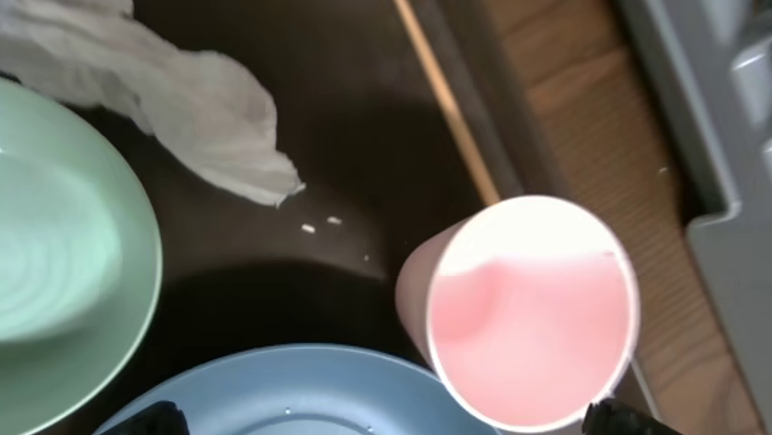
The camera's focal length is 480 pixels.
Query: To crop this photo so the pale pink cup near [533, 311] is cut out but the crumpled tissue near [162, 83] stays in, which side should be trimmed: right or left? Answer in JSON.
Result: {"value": "right"}
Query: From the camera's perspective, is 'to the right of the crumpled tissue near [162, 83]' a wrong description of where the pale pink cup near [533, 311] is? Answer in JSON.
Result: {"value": "no"}
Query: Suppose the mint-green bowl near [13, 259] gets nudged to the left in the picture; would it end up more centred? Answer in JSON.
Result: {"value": "no"}
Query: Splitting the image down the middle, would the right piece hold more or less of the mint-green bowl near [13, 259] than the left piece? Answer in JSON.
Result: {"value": "less"}
